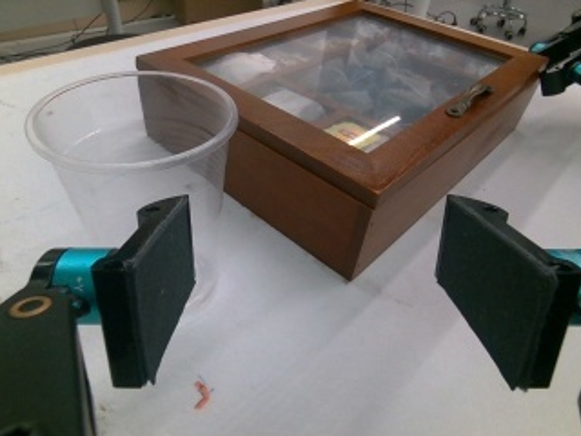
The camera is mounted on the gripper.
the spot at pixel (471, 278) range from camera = 10 cm
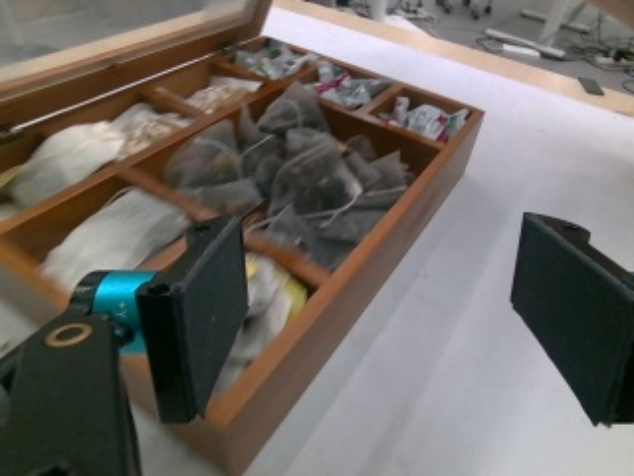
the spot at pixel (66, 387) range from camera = 6 cm
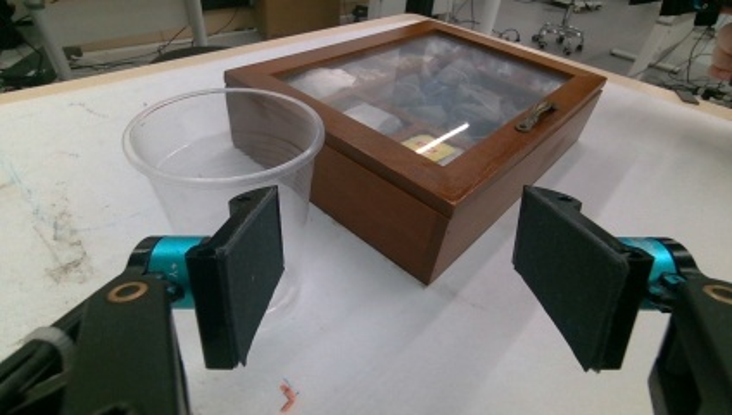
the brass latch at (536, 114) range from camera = 25 cm
